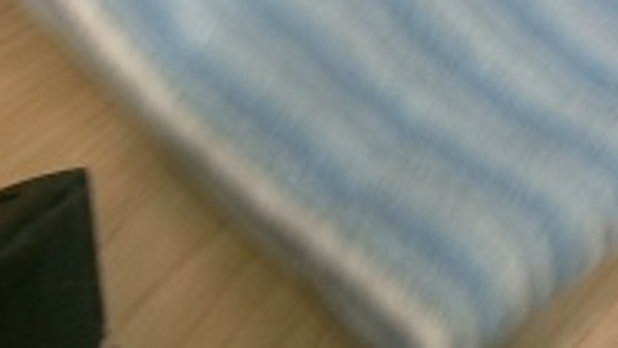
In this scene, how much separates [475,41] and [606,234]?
4.9cm

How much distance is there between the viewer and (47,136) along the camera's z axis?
0.149m

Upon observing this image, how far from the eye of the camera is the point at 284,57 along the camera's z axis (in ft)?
0.484

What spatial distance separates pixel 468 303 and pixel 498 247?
0.012 meters

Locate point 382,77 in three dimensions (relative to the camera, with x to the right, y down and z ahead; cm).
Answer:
(1.5, -2.0, 14.5)

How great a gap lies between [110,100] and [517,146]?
0.276 ft

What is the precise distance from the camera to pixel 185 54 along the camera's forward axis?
0.476 feet

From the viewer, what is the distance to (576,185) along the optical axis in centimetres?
12.7

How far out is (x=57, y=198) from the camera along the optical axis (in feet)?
0.273

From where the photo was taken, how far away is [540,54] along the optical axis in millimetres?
146

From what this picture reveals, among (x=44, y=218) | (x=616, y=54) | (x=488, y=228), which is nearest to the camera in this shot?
(x=44, y=218)

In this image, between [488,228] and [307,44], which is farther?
[307,44]

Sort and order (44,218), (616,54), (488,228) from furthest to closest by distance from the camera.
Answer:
(616,54) → (488,228) → (44,218)

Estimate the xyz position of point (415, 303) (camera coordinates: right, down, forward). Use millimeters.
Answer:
(17, 21, 114)

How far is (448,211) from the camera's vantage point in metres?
0.124

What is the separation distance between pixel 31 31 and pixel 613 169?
0.125 m

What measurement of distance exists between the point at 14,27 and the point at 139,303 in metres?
0.069

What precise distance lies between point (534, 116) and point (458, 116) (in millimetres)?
15

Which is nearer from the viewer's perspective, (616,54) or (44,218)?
(44,218)

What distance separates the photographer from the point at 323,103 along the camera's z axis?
0.142m

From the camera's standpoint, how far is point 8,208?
8.2 centimetres

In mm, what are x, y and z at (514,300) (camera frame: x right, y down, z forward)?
(35, 21, 117)
